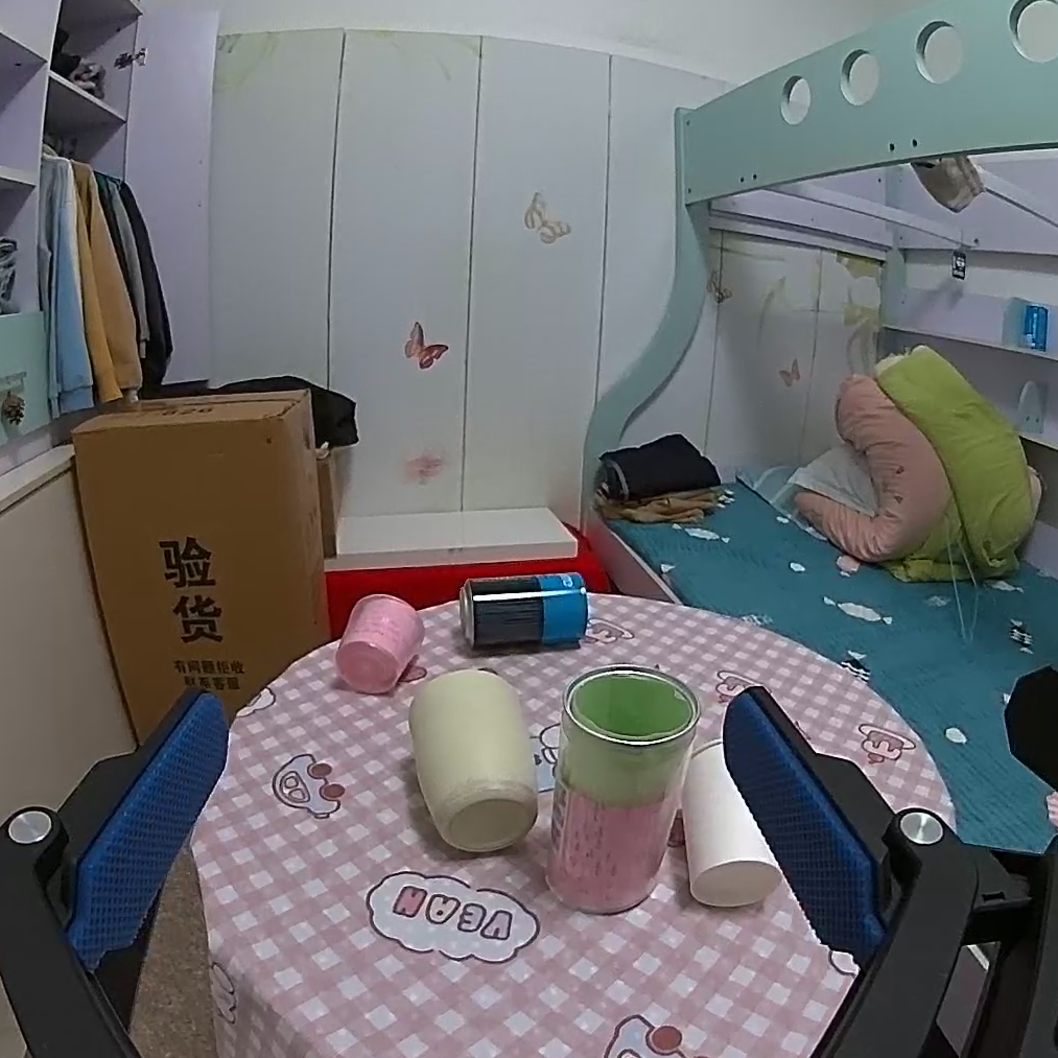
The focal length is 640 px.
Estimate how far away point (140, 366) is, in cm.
130.0
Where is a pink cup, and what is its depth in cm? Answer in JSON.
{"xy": [379, 643], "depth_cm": 51.2}
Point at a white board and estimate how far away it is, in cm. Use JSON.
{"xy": [463, 551], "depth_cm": 166.1}
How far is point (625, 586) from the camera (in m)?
1.670
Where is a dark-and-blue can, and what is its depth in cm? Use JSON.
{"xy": [524, 610], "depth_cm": 57.5}
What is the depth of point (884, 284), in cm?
190.5
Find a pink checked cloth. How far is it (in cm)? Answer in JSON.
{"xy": [475, 1011], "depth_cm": 24.9}
